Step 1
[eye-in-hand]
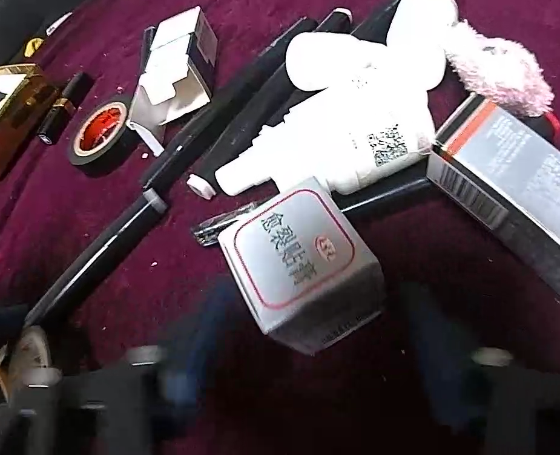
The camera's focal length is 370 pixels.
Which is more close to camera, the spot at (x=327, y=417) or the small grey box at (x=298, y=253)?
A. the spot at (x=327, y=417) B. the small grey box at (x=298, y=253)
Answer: B.
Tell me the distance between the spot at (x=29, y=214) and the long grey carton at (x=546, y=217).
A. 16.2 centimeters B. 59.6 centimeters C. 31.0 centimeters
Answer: C.
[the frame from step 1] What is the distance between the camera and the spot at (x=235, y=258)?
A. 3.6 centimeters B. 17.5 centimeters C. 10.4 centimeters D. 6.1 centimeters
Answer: C.
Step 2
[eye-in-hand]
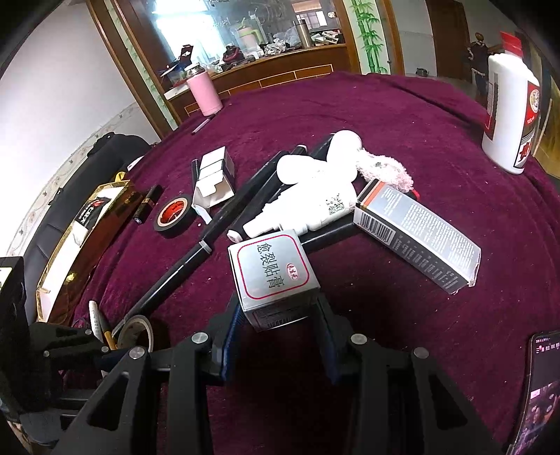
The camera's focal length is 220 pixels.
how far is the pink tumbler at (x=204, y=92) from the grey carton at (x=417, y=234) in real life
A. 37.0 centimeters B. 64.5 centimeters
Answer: B.
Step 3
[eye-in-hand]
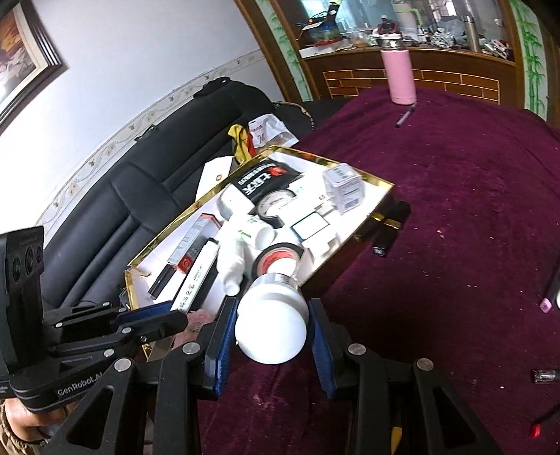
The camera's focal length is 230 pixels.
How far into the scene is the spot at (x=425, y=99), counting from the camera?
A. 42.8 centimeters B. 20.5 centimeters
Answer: A.
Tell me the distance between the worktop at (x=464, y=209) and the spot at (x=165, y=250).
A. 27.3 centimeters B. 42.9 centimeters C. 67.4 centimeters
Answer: B.
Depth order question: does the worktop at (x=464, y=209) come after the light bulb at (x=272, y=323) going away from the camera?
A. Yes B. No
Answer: A.
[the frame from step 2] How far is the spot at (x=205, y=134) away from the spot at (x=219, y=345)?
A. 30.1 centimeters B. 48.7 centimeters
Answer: B.
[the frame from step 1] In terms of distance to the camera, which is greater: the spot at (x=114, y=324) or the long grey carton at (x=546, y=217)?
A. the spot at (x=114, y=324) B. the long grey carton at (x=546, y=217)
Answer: A.
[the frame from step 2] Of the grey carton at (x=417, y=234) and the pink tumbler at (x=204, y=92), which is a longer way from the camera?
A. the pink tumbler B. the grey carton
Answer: A.
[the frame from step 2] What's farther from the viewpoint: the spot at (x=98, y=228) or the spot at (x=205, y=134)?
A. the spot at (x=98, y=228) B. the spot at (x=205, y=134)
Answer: B.
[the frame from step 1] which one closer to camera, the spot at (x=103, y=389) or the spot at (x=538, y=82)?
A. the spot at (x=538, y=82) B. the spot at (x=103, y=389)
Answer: B.
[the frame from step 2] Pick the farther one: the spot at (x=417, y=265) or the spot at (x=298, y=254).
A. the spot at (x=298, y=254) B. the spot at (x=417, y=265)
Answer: B.
